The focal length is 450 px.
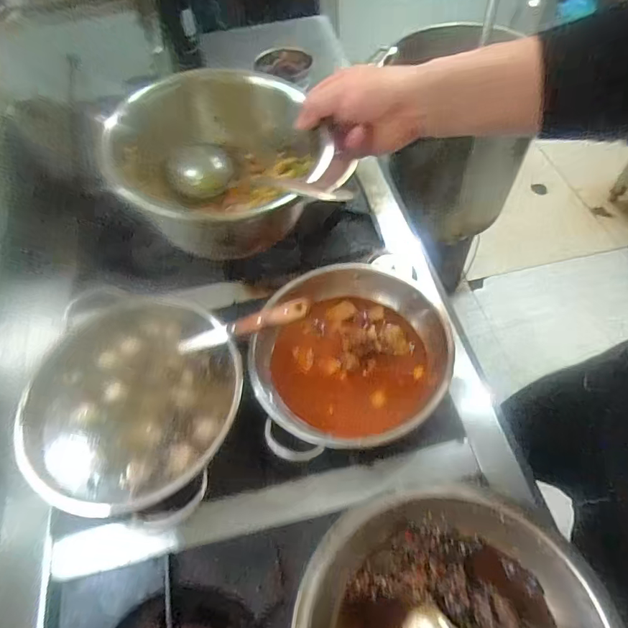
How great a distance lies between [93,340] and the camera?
67.4 cm

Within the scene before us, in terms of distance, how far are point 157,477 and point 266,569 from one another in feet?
0.559

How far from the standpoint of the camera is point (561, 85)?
1.290 feet

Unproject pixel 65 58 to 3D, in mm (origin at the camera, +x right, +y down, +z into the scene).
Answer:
(-393, -403, 714)

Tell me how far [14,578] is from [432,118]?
30.96 inches

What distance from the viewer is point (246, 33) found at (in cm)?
119.2

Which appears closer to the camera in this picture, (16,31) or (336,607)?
(336,607)

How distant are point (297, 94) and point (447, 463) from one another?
479 mm

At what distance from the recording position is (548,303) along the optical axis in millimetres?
1597

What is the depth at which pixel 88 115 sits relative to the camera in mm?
788

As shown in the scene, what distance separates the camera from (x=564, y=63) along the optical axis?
38.5cm

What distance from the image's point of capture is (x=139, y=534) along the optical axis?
1.889 ft

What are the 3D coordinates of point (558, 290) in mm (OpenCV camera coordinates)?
(869, -83, 1608)

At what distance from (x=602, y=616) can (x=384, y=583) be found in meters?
0.204

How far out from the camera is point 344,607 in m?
0.472

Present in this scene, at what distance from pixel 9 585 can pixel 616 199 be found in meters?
2.191

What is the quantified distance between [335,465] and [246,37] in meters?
1.113

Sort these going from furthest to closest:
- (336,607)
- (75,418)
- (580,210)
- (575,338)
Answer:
1. (580,210)
2. (575,338)
3. (75,418)
4. (336,607)

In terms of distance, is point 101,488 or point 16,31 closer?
point 101,488

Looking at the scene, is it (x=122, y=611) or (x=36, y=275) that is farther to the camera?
(x=36, y=275)

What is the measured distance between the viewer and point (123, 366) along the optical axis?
25.21 inches

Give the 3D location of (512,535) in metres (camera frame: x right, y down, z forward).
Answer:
(0.216, 0.241, 0.492)

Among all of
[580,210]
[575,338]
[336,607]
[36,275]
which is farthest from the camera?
[580,210]
